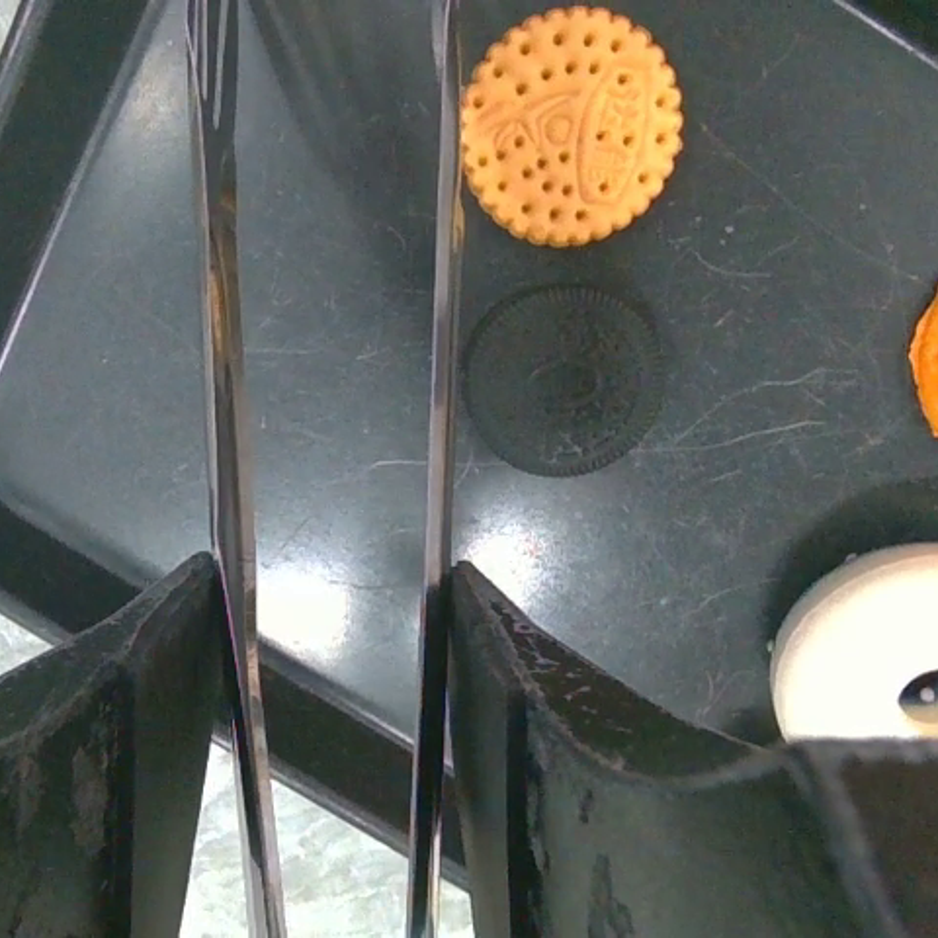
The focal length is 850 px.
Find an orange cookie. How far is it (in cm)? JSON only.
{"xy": [569, 98], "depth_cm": 17.8}
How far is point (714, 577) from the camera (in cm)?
21.8
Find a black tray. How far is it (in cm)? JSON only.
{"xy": [903, 118], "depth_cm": 18.0}
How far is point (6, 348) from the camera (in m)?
0.227
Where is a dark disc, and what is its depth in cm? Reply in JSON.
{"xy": [563, 360], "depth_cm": 19.3}
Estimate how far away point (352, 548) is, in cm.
23.0
